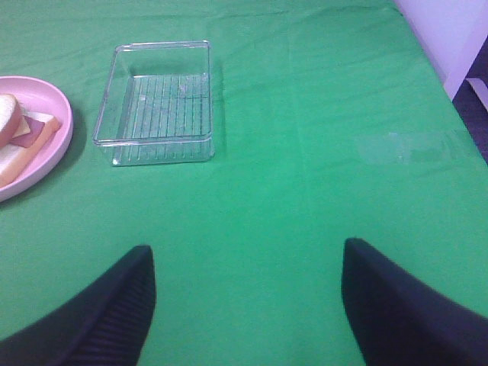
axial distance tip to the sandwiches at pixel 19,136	33.9cm
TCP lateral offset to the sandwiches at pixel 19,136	left 25.6cm
